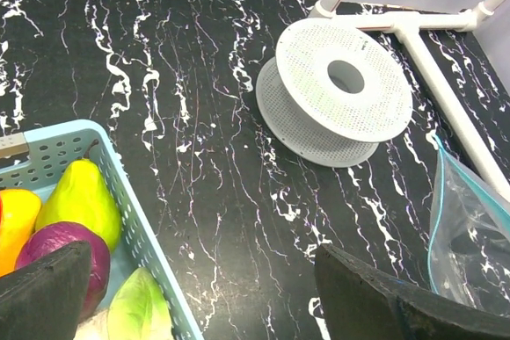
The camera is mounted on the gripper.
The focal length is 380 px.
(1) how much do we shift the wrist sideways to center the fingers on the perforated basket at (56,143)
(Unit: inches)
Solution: Just about 5.1 in left.
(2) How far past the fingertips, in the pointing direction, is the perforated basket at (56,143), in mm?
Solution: About 171 mm, forward only.
